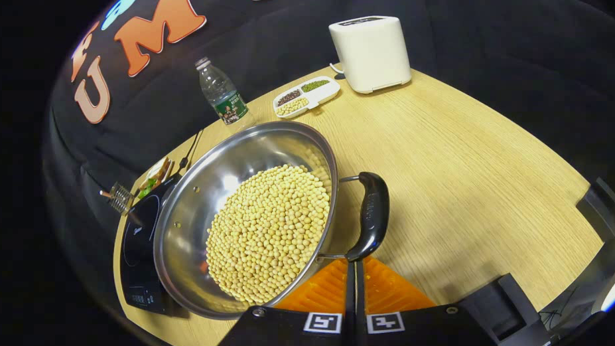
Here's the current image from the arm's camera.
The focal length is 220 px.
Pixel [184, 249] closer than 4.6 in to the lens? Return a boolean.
false
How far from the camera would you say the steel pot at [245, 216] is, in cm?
26.8 cm
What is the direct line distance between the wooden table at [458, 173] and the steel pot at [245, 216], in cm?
26.4 cm
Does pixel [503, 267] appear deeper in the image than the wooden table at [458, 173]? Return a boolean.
false
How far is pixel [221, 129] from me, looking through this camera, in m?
0.561 m
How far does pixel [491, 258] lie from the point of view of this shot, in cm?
11.0 cm
